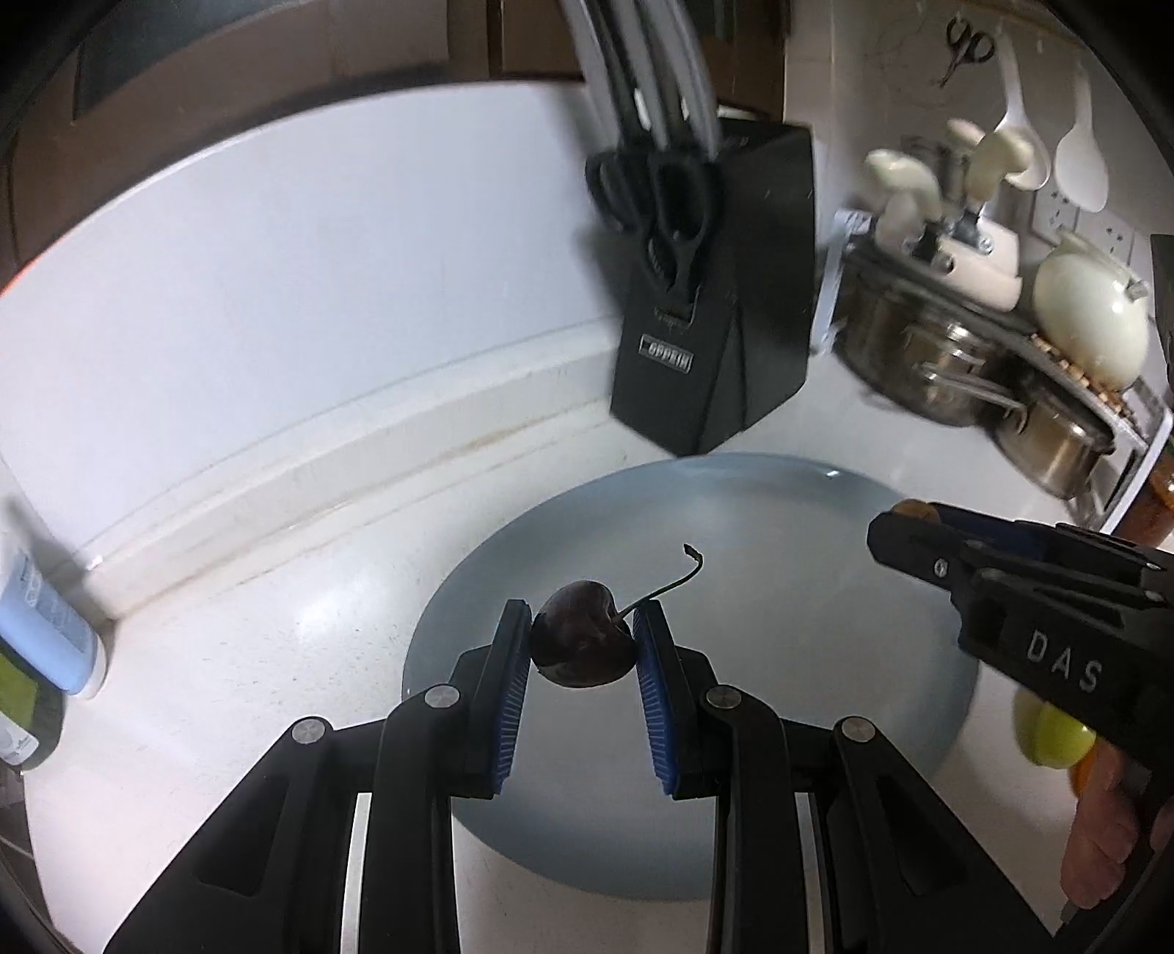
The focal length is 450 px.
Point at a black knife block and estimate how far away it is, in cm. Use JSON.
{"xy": [695, 379], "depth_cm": 26.7}
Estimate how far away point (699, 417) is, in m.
0.277
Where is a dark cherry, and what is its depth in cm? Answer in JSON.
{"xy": [580, 643], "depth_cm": 10.1}
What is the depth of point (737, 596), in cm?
22.0
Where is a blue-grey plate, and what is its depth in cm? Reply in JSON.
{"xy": [792, 614], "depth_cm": 21.0}
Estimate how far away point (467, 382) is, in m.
0.289
